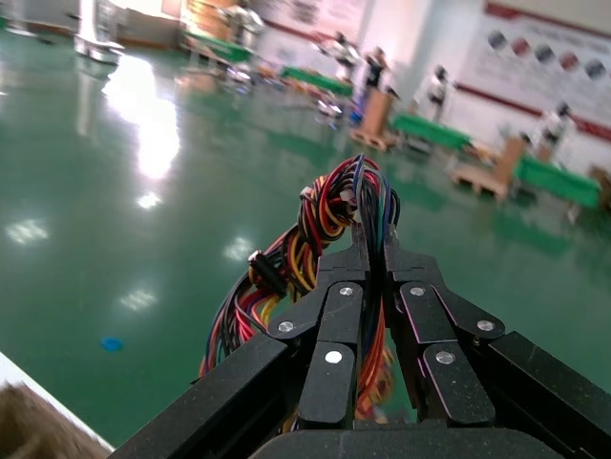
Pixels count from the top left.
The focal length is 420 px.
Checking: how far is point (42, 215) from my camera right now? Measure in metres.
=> Depth: 2.58 meters.
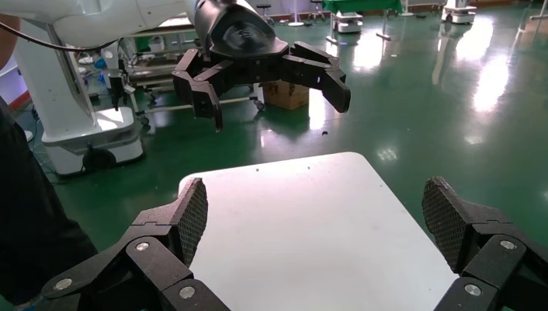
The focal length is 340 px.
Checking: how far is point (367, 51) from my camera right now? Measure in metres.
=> Depth: 4.85 meters.
